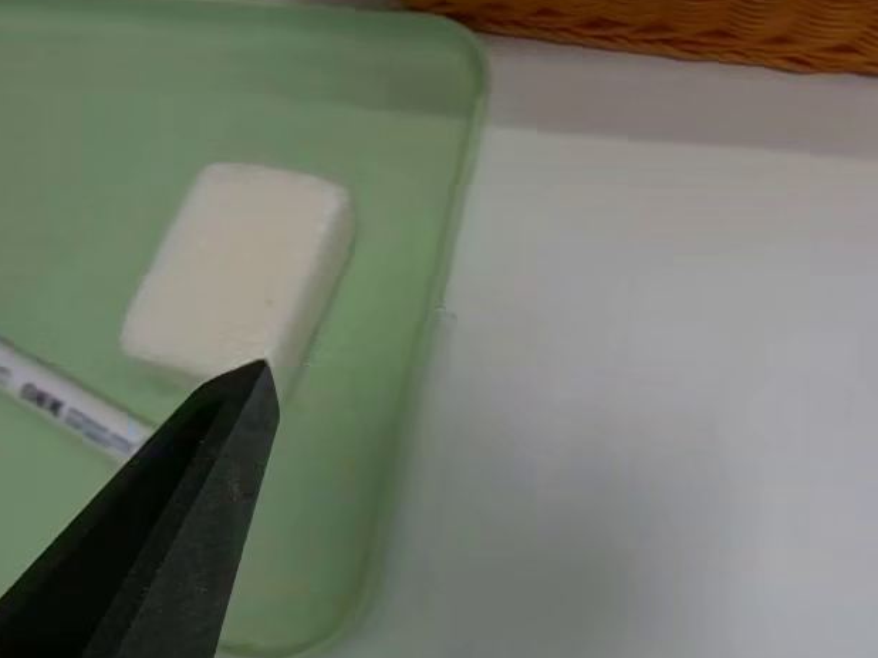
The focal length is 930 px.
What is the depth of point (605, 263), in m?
0.350
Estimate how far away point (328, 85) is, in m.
0.386
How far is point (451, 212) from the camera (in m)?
0.357
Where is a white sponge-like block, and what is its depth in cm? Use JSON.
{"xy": [249, 262], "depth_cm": 32.6}
